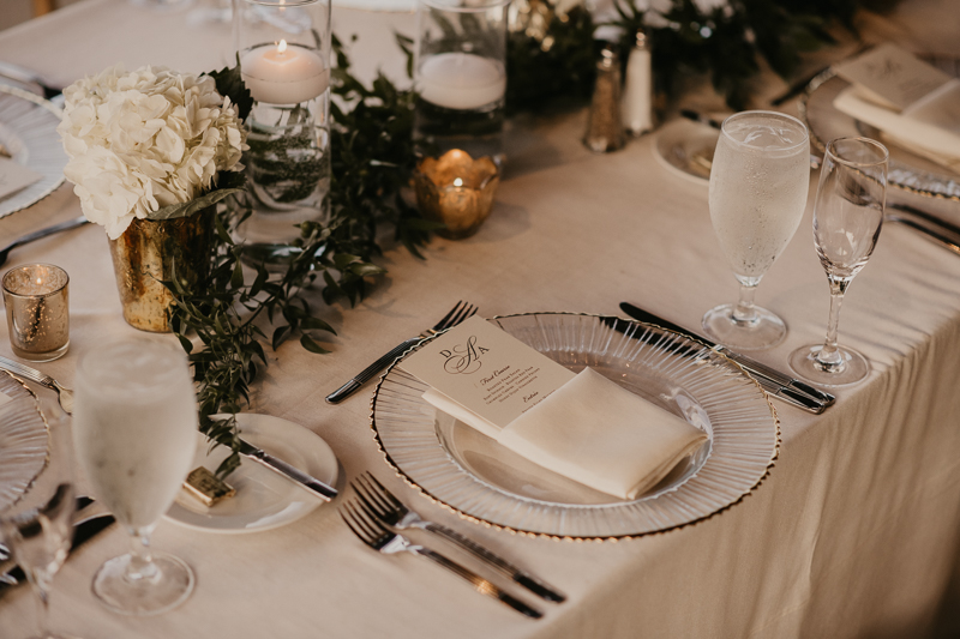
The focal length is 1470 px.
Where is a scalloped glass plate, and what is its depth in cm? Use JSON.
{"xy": [558, 496], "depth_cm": 113.8}
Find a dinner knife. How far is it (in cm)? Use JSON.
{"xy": [753, 367], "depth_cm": 131.9}
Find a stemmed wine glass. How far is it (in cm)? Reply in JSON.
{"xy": [136, 462], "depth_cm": 99.1}
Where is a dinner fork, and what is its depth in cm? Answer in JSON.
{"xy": [413, 519], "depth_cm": 112.2}
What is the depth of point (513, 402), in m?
1.213
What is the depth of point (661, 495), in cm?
112.4
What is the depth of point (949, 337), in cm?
142.8
